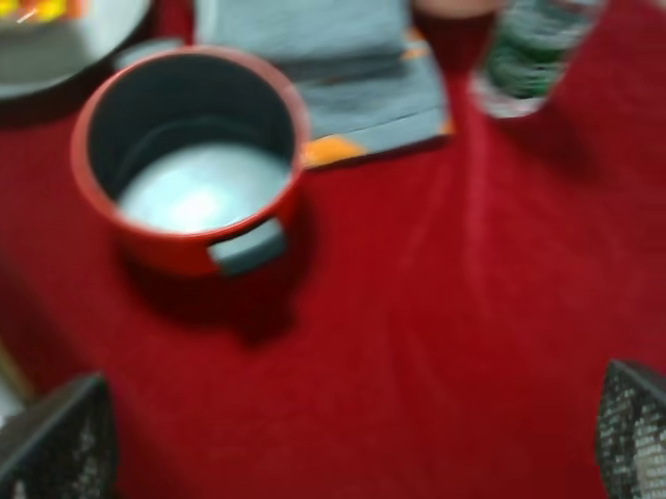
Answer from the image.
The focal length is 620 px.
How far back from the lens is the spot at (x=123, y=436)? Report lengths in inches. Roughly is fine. 15
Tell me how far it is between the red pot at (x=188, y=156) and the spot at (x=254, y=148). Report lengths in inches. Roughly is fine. 2
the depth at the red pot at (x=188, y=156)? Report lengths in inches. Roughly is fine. 19
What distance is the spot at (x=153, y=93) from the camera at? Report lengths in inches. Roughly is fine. 18
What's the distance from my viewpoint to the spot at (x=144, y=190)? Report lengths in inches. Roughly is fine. 18
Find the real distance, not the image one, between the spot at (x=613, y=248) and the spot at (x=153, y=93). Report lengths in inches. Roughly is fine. 14
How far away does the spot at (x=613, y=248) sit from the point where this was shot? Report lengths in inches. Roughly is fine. 19
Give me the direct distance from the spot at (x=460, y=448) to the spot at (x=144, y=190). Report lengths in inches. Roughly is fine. 11
